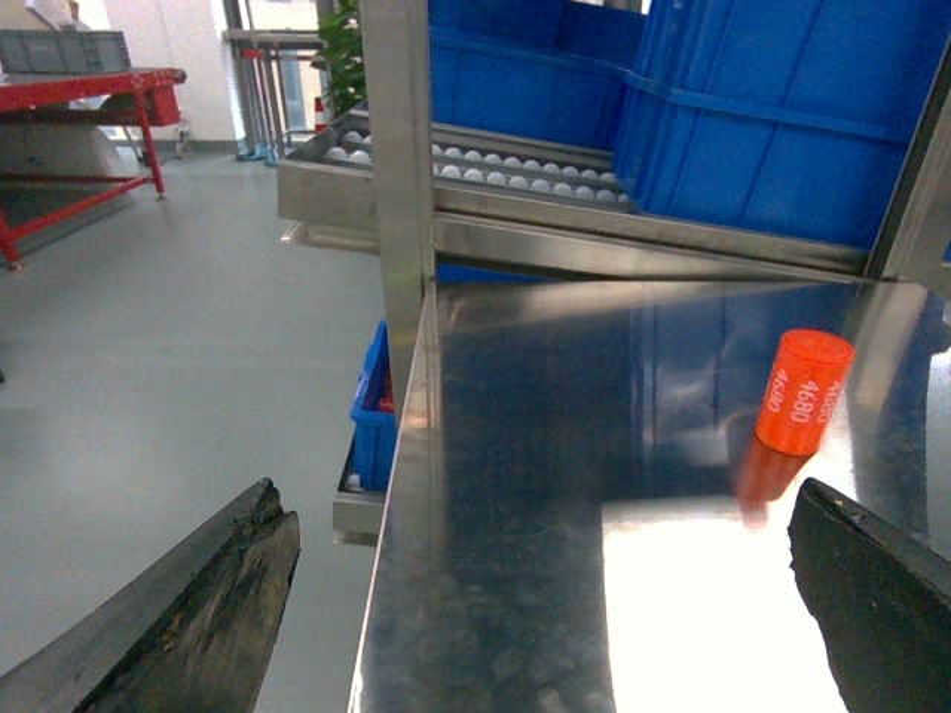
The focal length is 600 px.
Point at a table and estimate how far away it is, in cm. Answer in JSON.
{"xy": [505, 431], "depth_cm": 47.4}
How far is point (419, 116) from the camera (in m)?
0.632
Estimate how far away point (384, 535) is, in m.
0.374
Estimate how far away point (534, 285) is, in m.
0.728
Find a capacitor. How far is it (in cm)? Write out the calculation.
Pixel: (801, 391)
Endpoints: (781, 454), (822, 331)
Apparent size = √((822 - 781)² + (454 - 331)²) = 130 px
True size ≈ 9.5 cm
Depth = focal length × true size / apparent size = 600 × 9.5 / 130 = 43.8 cm
